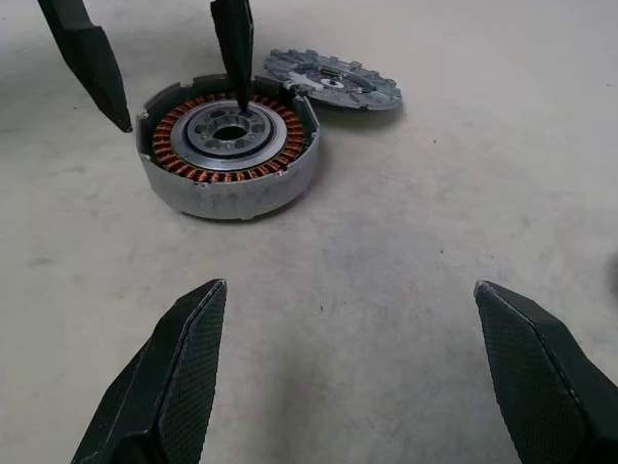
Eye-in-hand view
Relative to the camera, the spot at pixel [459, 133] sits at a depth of 253 mm.
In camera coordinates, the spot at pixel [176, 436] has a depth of 66 mm.
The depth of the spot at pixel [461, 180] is 222 mm.
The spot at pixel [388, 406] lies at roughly 139 mm from the camera.
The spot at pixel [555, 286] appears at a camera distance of 178 mm.
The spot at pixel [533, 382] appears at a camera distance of 75 mm.
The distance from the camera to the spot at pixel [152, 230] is 185 mm.
